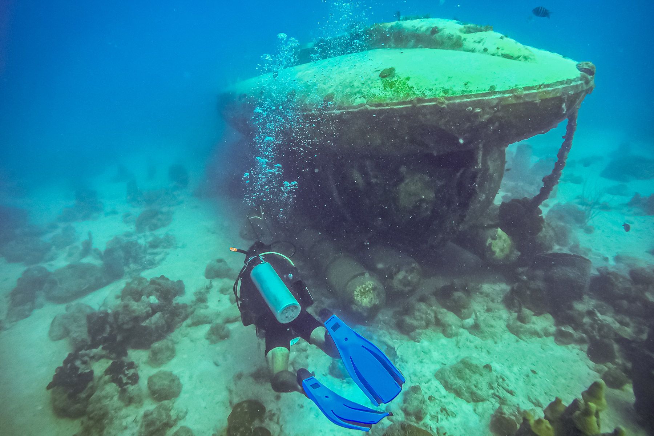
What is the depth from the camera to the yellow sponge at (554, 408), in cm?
264.5
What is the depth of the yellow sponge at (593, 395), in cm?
248.8
